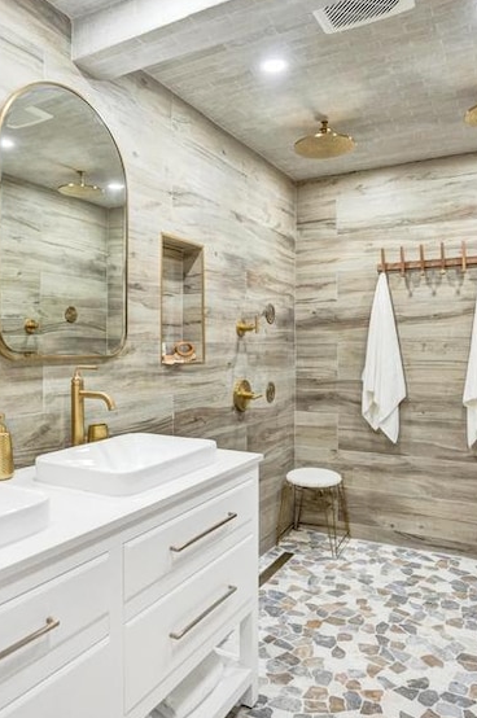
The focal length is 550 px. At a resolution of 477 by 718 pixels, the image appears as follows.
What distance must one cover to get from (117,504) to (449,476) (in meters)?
2.76

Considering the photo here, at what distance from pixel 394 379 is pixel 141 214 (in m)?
2.05

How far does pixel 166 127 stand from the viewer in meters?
2.51

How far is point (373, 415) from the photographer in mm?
3683

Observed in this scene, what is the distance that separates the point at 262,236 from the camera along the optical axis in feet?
11.3

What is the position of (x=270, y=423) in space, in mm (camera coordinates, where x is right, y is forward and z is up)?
(193, 3591, -406)

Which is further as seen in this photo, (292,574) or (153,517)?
(292,574)

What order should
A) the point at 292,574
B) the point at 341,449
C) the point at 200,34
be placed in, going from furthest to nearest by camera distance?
1. the point at 341,449
2. the point at 292,574
3. the point at 200,34

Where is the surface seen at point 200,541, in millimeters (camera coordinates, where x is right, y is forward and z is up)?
(-119, 1654, -537)

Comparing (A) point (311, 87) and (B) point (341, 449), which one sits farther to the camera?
(B) point (341, 449)

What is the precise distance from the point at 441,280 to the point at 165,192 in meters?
1.97

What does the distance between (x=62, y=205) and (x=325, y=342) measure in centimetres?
236

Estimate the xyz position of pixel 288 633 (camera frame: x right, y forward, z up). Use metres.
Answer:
(0.22, 2.60, -1.25)

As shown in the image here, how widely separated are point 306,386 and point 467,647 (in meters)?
1.86

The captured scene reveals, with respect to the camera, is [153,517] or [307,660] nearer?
[153,517]

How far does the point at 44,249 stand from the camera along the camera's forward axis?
1.85 m

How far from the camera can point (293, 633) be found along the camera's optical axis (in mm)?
2603

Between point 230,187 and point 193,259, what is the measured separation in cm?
59

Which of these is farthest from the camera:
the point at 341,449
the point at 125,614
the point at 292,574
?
the point at 341,449

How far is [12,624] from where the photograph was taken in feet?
3.43

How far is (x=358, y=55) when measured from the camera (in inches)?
91.0

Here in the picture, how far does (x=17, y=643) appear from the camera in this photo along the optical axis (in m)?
1.05

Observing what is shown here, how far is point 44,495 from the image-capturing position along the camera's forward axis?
1239 millimetres
